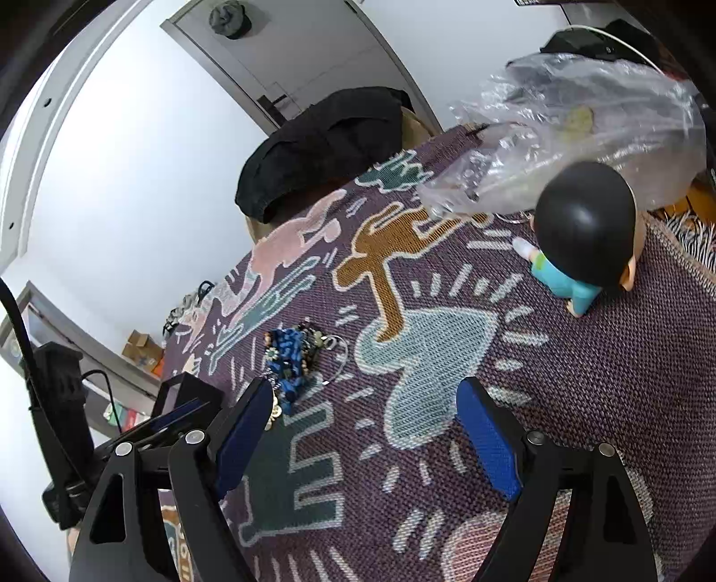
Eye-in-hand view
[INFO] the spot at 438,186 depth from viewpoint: 24.9 centimetres
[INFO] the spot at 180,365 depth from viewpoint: 47.5 centimetres
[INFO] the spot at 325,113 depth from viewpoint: 54.7 centimetres
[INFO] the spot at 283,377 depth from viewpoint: 24.2 centimetres
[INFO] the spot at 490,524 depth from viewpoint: 9.8 centimetres
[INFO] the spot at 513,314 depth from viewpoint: 16.5 centimetres
